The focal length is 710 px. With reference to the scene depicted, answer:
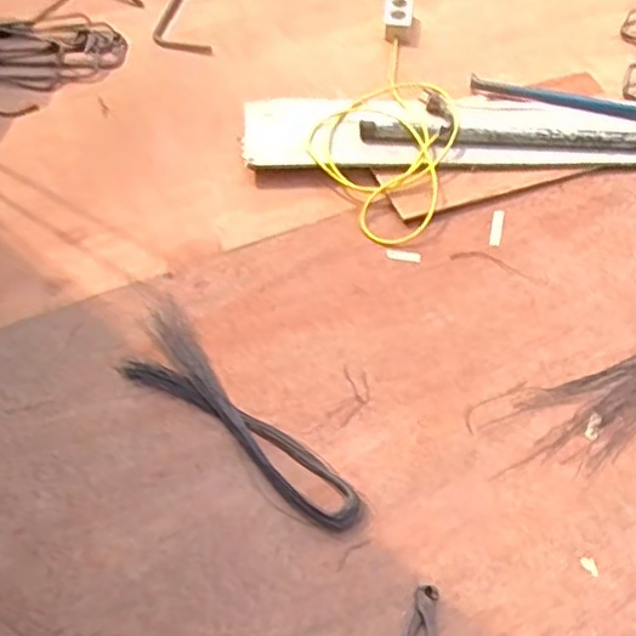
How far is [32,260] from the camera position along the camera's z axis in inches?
49.98

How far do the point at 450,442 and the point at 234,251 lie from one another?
529mm

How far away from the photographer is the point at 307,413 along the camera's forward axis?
1066 mm

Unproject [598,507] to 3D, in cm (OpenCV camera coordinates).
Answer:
(40.0, 27.0, 94.8)

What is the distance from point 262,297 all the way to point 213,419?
0.247 metres

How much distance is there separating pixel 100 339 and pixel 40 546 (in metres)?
0.336

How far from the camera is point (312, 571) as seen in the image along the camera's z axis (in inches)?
36.19

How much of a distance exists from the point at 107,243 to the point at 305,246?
0.346 meters

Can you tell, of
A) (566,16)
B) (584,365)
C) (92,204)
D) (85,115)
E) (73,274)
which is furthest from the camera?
(566,16)

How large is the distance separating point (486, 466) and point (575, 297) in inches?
14.87

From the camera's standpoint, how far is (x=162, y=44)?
1.666 meters

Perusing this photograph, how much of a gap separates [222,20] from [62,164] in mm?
546

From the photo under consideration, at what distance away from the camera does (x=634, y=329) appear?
45.00 inches

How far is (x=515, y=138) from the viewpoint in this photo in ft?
4.596

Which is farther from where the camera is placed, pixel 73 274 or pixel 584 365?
pixel 73 274

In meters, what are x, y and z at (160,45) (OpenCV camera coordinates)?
(-0.328, -0.575, 1.663)

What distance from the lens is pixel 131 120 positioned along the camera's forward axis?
5.052 feet

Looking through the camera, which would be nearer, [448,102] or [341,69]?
[448,102]

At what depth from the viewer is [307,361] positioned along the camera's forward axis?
1132 millimetres

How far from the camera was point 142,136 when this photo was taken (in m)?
1.517

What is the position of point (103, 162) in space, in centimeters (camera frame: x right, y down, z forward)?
(-40.8, -29.3, 148.2)

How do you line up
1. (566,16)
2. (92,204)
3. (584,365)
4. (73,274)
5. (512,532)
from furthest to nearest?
(566,16), (92,204), (73,274), (584,365), (512,532)

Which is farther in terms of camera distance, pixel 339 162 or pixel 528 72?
pixel 528 72
